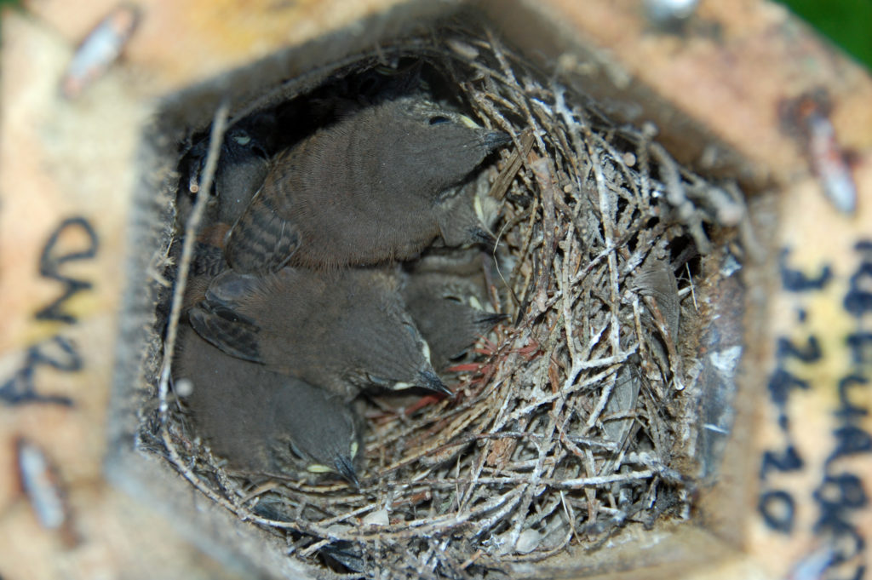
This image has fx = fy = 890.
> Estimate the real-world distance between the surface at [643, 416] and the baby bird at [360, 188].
3.0 in
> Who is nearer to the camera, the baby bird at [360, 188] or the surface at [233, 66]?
the surface at [233, 66]
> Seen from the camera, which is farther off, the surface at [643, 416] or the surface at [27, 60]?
the surface at [643, 416]
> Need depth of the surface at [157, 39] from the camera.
5.0 in
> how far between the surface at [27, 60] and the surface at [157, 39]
0.7 in
